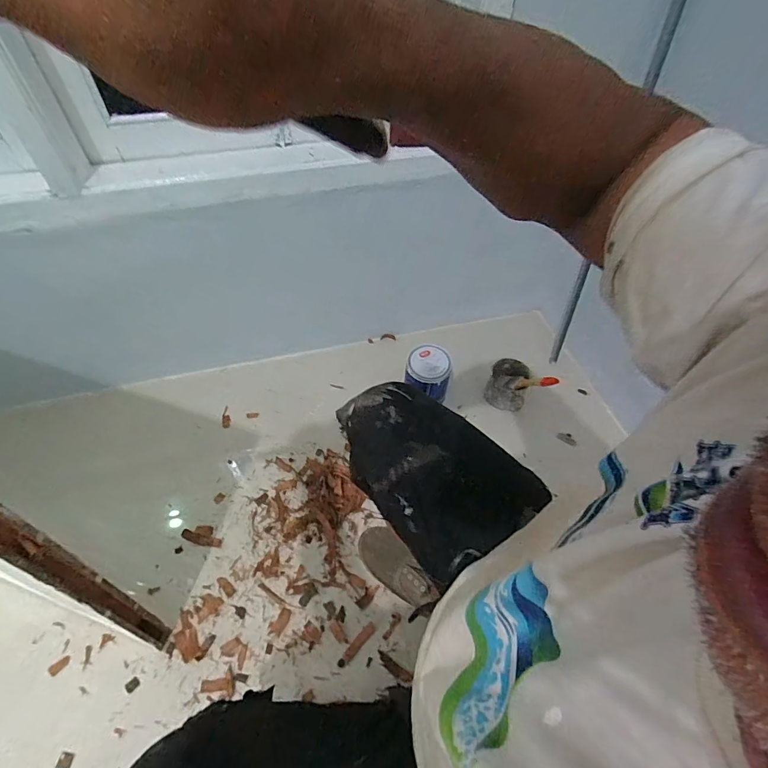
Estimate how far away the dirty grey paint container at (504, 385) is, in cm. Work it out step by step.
Endpoints: (513, 358), (500, 410)
Actual span ≈ 13.4 cm
Span in pixels = √((513 - 500)² + (410 - 358)²) = 54 px
Focal length ≈ 420 px
Depth = focal length × actual span / span in pixels = 420 × 13.4 / 54 = 104.2 cm
